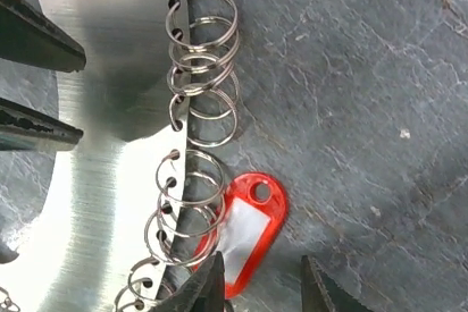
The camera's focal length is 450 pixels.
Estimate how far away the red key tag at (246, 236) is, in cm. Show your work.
Real size ≈ 1.8 cm
Edge pixels: (221, 222), (268, 248)
Size in the image = √((268 - 221)² + (248 - 222)²) = 54 px
Distance from the camera = focal length × real size / size in the image = 450 × 1.8 / 54 = 15.0 cm
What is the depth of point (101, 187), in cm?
16.3
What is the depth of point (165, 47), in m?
0.15
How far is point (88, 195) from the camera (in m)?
0.17
